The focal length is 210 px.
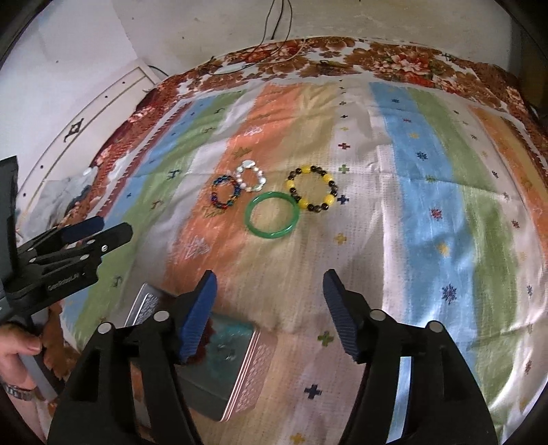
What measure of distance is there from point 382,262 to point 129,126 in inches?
40.13

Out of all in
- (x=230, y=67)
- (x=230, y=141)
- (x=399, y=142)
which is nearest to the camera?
(x=399, y=142)

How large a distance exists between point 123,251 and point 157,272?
11.2 cm

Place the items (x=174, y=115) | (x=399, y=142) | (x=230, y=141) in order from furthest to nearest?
(x=174, y=115) → (x=230, y=141) → (x=399, y=142)

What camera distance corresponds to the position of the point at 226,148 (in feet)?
1.322

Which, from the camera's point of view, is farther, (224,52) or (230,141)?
(224,52)

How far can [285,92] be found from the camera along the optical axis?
0.493 metres

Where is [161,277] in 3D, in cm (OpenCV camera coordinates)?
(-16.1, 7.6, 26.7)

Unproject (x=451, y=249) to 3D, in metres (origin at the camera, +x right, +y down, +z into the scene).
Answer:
(0.225, 0.031, 0.195)

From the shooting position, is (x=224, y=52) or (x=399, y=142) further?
(x=224, y=52)

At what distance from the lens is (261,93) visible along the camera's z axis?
0.517 metres

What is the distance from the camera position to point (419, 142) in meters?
0.295

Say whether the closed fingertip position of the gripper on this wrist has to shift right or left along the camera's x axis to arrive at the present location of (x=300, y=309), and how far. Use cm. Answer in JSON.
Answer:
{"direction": "right", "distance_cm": 2.7}

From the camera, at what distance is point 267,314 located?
0.694 feet

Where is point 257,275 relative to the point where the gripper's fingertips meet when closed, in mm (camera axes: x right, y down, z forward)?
(-19, 23, 110)

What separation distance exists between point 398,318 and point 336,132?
32.0 centimetres

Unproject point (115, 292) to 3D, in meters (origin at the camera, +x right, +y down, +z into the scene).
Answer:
(-0.265, 0.114, 0.266)

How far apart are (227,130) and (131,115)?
745mm

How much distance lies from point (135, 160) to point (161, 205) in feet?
0.987

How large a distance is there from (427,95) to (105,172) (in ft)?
3.407

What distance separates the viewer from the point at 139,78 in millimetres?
811

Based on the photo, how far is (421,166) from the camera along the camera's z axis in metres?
0.266

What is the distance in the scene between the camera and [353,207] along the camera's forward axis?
0.850 ft

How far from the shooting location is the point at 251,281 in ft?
0.775

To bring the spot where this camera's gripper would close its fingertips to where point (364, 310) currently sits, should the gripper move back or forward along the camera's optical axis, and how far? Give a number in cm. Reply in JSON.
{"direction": "back", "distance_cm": 5.2}

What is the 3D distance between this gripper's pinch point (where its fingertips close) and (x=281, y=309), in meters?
0.099

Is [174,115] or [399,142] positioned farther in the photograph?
[174,115]
